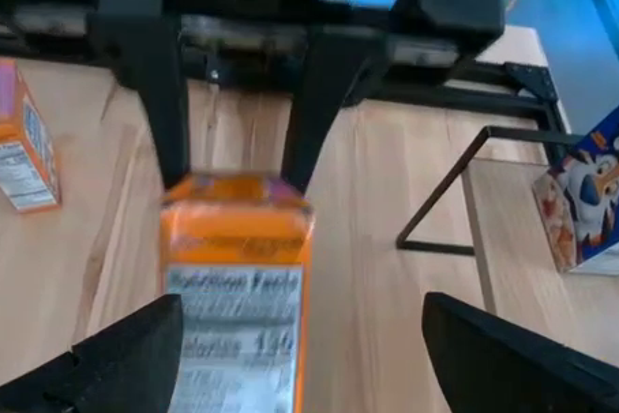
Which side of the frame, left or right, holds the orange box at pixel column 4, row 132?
Left.
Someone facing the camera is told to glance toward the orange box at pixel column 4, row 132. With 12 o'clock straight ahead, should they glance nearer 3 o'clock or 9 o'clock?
3 o'clock.
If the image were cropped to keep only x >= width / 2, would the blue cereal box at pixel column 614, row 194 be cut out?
No.
